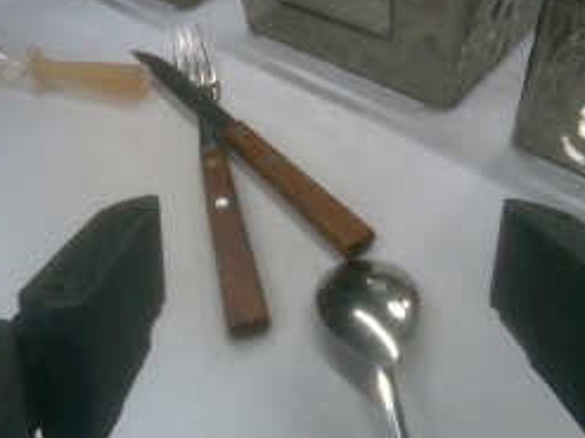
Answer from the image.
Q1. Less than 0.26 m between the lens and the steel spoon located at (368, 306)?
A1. yes

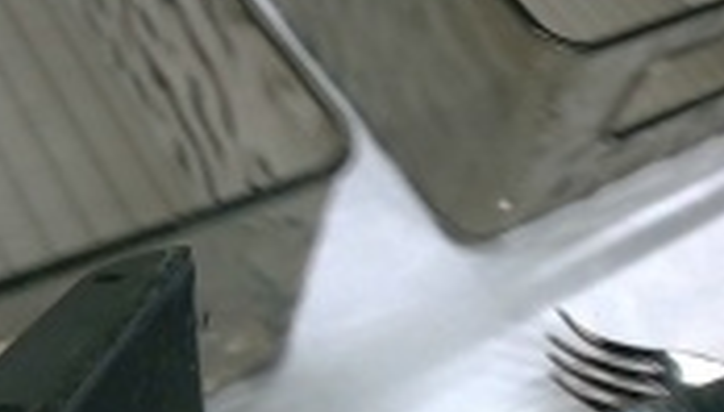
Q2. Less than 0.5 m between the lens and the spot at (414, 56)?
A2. yes

